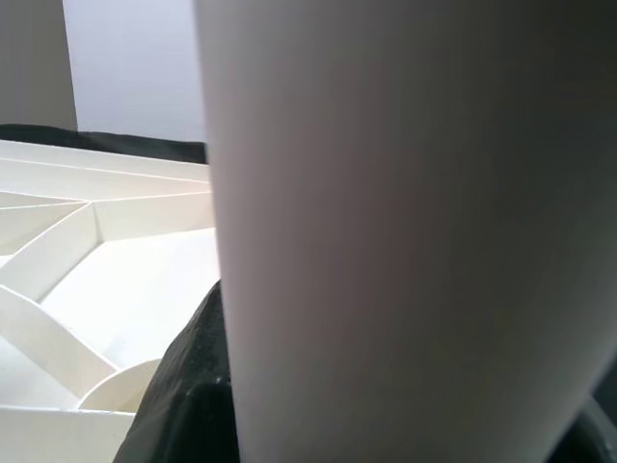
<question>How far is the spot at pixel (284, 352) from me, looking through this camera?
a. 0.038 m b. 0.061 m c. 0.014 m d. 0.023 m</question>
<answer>b. 0.061 m</answer>
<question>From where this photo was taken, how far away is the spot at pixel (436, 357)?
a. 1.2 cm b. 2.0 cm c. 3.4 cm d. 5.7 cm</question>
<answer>d. 5.7 cm</answer>
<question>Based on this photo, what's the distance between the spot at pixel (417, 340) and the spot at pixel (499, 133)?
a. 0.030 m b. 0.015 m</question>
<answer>a. 0.030 m</answer>
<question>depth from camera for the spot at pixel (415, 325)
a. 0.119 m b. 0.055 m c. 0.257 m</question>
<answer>b. 0.055 m</answer>
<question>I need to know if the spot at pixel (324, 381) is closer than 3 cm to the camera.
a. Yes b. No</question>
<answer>b. No</answer>
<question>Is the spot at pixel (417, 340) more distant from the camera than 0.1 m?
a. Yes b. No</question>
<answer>b. No</answer>
